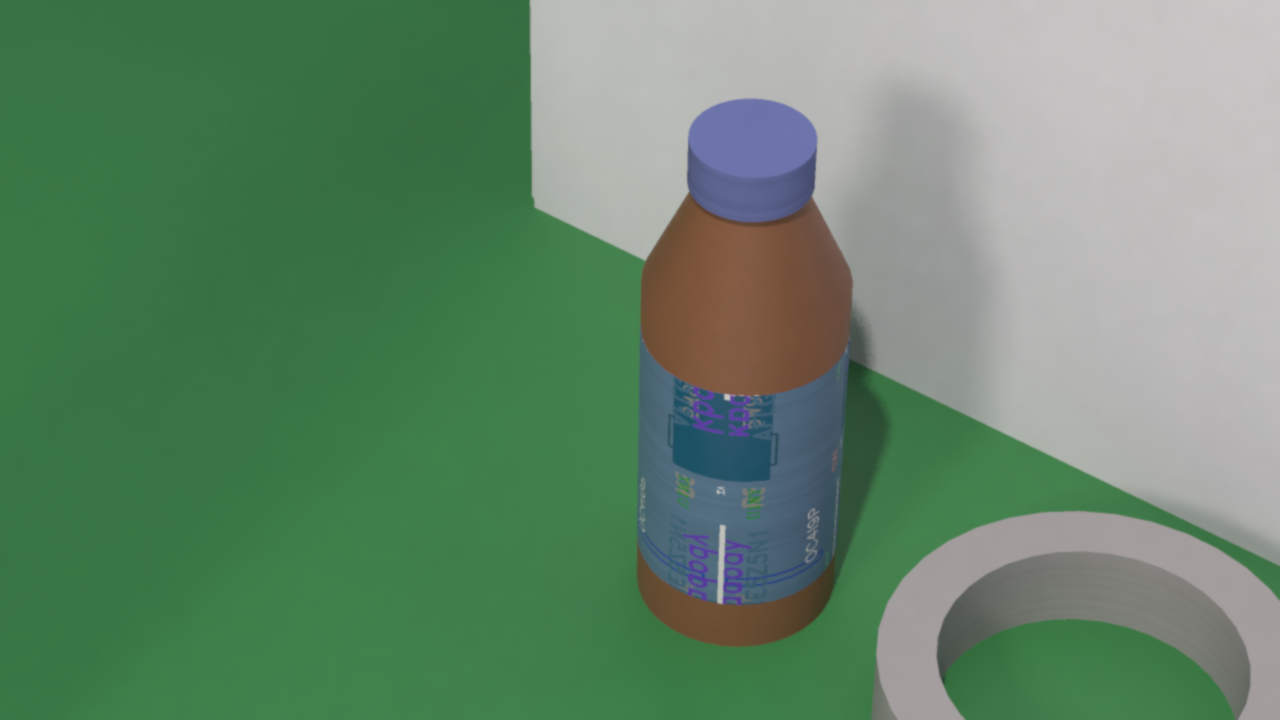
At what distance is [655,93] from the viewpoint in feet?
3.251

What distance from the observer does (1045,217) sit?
36.45 inches

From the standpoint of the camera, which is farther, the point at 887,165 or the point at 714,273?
the point at 887,165

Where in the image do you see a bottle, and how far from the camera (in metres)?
[742,386], 0.860 metres

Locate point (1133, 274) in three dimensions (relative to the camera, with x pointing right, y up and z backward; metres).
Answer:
(0.124, 0.022, -0.918)

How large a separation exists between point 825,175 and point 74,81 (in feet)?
0.834

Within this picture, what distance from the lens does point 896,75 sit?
0.931 m

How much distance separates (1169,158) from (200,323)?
0.281 meters

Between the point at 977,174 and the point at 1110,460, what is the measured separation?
0.286 feet

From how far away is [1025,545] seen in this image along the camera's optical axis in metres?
0.912

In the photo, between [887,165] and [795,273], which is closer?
[795,273]

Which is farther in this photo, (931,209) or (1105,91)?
(931,209)

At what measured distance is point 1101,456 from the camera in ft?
3.152

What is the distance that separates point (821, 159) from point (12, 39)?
282mm

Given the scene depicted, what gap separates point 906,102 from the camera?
934mm

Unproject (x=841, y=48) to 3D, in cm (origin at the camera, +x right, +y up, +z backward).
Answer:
(5.2, 8.0, -93.8)

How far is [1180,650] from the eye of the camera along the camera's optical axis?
918mm

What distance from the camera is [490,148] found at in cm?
107.0
